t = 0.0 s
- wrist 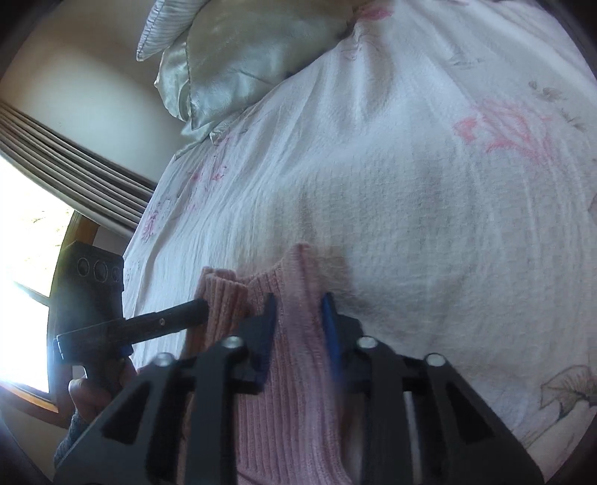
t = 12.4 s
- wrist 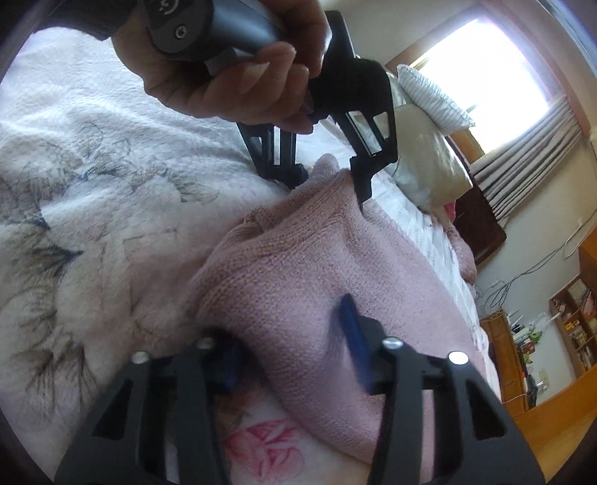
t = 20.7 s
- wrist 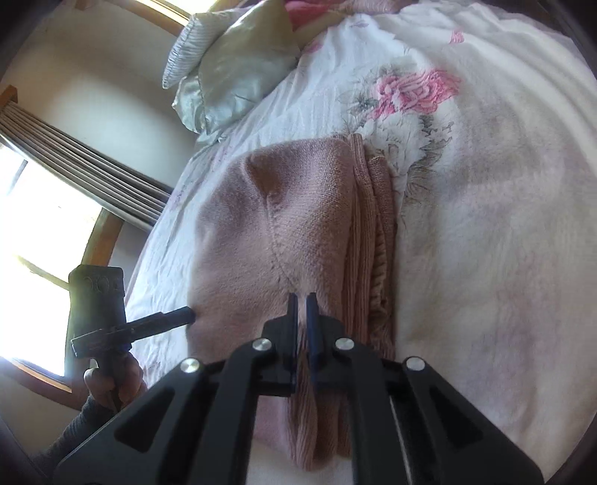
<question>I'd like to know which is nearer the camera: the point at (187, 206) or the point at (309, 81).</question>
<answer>The point at (309, 81)</answer>
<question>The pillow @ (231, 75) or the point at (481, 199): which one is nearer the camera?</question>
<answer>The point at (481, 199)</answer>
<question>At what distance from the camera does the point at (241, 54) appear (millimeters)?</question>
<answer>555 mm</answer>
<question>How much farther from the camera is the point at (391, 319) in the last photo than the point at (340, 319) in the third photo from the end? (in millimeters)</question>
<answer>48 mm</answer>
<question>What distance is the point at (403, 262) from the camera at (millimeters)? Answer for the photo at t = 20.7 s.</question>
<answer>149 mm</answer>
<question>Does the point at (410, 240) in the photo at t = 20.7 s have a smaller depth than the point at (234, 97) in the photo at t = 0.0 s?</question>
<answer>Yes</answer>
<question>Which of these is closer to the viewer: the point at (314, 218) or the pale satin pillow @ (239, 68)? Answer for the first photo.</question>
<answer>The point at (314, 218)</answer>
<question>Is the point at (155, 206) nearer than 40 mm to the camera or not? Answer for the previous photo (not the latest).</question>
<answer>No</answer>
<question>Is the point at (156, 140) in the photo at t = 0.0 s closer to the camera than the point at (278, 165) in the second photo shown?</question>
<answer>No</answer>
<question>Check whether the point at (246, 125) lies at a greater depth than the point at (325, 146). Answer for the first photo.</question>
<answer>Yes</answer>
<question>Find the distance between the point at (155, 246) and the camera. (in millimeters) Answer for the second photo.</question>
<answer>83 mm</answer>
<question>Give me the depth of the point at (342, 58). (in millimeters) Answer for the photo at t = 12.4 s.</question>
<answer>103 mm</answer>
